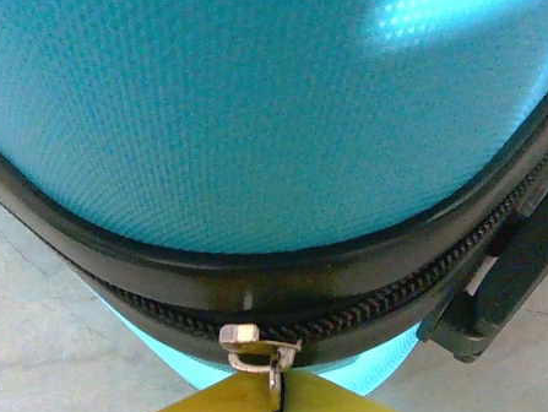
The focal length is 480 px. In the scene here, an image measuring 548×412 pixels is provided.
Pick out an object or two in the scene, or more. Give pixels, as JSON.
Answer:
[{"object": "black handle", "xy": [535, 251]}, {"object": "black zipper band", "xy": [400, 303]}]

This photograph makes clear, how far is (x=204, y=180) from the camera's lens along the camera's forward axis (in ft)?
0.208

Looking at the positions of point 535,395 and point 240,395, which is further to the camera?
point 535,395

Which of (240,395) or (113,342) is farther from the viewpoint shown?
(113,342)

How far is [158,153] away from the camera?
6.1 cm

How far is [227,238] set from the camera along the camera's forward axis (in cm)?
7.1

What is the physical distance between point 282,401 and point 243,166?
0.040 m

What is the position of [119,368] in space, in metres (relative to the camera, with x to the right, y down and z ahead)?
(-0.059, 0.062, 0.181)

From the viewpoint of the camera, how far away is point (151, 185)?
0.065 metres

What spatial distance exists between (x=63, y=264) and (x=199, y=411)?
0.538 feet

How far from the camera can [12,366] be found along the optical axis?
18.5cm

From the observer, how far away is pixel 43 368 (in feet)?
0.601

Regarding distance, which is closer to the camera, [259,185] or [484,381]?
[259,185]

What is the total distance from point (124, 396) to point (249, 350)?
0.117 metres

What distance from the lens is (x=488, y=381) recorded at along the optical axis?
16.7cm

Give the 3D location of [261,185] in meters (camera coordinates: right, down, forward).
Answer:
(-0.002, -0.003, 0.064)

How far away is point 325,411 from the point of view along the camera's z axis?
0.240 ft
